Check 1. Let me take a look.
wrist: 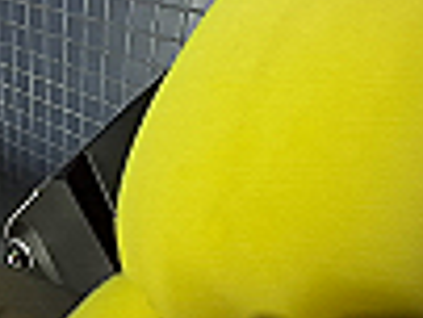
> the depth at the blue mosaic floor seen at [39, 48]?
74.1 centimeters
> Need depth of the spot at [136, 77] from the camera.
67.4 centimeters
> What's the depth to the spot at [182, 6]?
58.7 centimeters
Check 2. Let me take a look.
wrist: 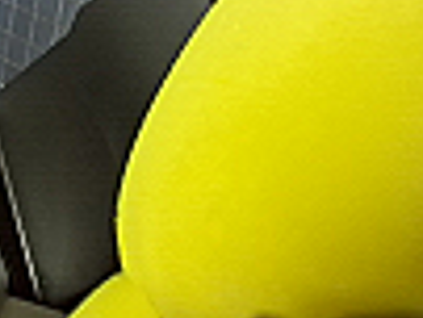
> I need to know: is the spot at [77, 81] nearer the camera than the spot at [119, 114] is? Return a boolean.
False
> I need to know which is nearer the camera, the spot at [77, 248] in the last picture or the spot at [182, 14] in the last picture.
The spot at [182, 14] in the last picture
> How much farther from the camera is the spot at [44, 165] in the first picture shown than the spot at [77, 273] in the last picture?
52.4 centimeters
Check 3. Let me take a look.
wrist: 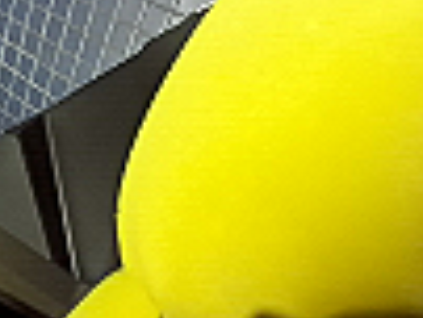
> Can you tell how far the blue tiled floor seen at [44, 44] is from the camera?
72.0 centimeters
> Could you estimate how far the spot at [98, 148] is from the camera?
42.2 centimeters
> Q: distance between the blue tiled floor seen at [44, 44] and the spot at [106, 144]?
44.4 centimeters
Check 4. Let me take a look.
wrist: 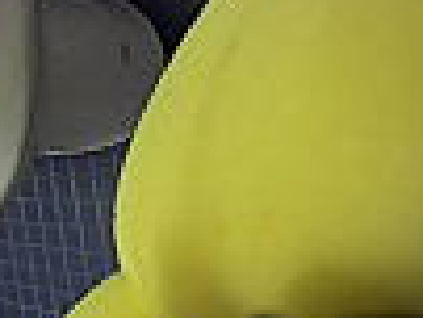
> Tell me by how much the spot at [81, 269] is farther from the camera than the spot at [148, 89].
17.0 centimeters
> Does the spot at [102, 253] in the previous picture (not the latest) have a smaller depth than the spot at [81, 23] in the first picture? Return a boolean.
True
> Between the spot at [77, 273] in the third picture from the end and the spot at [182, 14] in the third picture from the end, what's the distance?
27.3 centimeters
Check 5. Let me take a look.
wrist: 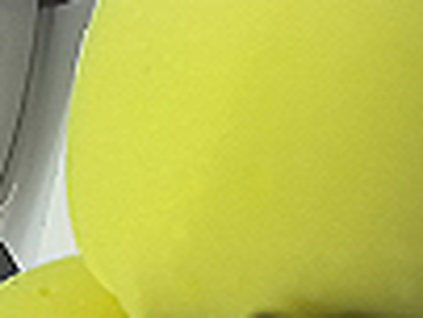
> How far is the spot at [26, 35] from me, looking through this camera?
28.2 centimeters
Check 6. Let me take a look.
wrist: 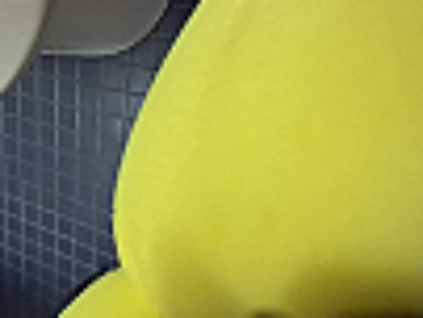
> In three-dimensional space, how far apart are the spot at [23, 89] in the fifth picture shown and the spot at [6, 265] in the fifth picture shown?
41.5 centimeters
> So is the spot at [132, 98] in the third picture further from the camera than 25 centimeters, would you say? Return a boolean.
True
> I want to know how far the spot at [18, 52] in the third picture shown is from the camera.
74.9 centimeters
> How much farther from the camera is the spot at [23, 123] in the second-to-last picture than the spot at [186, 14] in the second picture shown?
5.8 centimeters
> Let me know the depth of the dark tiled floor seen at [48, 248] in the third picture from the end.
76.8 centimeters
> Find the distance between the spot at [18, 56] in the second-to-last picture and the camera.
28.0 centimeters
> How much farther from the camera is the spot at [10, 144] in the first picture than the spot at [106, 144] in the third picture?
49.4 centimeters
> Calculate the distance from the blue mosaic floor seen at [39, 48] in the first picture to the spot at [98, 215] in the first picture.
48.3 centimeters
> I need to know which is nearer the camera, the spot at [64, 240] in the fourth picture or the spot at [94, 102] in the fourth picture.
The spot at [94, 102] in the fourth picture
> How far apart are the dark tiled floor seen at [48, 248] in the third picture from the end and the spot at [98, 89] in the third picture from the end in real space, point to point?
45.5 centimeters
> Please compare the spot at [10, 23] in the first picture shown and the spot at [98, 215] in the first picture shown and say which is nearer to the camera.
The spot at [98, 215] in the first picture shown
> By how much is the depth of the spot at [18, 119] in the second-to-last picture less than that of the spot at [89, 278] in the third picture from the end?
45.0 centimeters
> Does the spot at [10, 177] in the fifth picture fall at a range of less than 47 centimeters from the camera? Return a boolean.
True
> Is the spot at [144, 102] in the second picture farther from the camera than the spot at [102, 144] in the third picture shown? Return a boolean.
False
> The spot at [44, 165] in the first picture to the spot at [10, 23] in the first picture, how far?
35.2 centimeters
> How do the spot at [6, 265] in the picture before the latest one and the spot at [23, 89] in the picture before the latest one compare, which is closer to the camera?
The spot at [23, 89] in the picture before the latest one
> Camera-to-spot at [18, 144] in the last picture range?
78.6 centimeters
